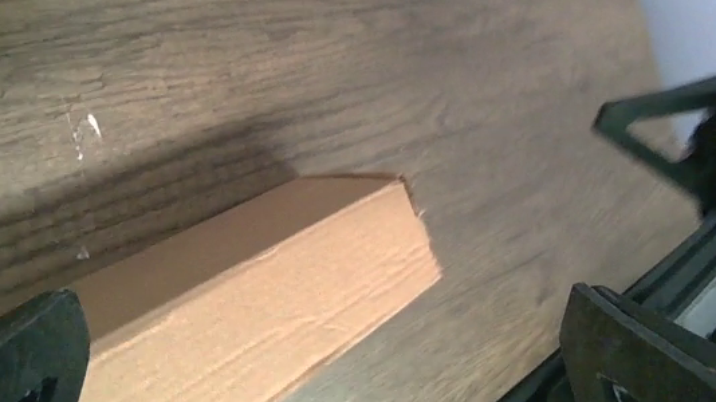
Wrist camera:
- How far in the gripper's pointing direction does the box located at <219, 318> lie beyond the fingertips, in centimetres?
- 6.9cm
- Sideways move to line up with the box located at <219, 318>, please. Give it in centimetres.
- left: 3.7cm
